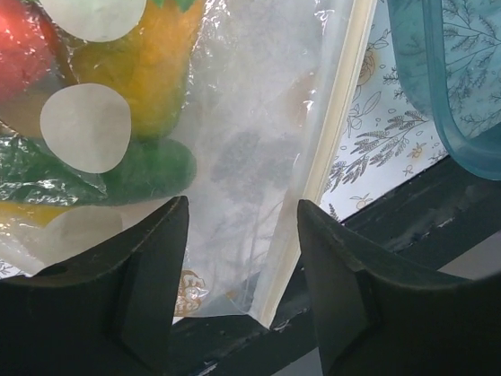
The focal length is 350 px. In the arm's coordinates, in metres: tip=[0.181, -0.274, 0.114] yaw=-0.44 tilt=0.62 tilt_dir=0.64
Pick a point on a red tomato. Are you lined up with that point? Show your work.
Red tomato: at (1, 36)
Spot straight below the gripper: (198, 144)
Gap right in the picture ≈ -0.074 m
Gap up in the picture ≈ 0.068 m
Picture right, in the arm's axes = (cos(yaw), sin(yaw)) = (cos(-0.44), sin(-0.44)) = (0.905, -0.426)
Picture up, in the arm's axes = (-sin(yaw), cos(yaw)) = (0.426, 0.905)
Move = gap right × picture right + gap up × picture up = -0.074 × (0.905, -0.426) + 0.068 × (0.426, 0.905) = (-0.038, 0.093) m
New position = tip + move = (0.181, -0.274) + (-0.038, 0.093) = (0.143, -0.181) m
Length of the move = √((-0.038)² + 0.093²) = 0.100 m
Lined up (within 0.02 m)? 0.100 ≥ 0.02, so no
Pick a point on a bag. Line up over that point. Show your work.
Bag: at (252, 116)
Spot straight below the gripper: (198, 144)
Gap right in the picture ≈ 0.037 m
Gap up in the picture ≈ 0.017 m
Picture right, in the arm's axes = (cos(yaw), sin(yaw)) = (cos(-0.44), sin(-0.44)) = (0.905, -0.426)
Picture up, in the arm's axes = (-sin(yaw), cos(yaw)) = (0.426, 0.905)
Move = gap right × picture right + gap up × picture up = 0.037 × (0.905, -0.426) + 0.017 × (0.426, 0.905) = (0.041, 0.000) m
New position = tip + move = (0.181, -0.274) + (0.041, 0.000) = (0.222, -0.274) m
Length of the move = √(0.041² + 0.000²) = 0.041 m
Already lined up (within 0.02 m)? 0.041 ≥ 0.02, so no
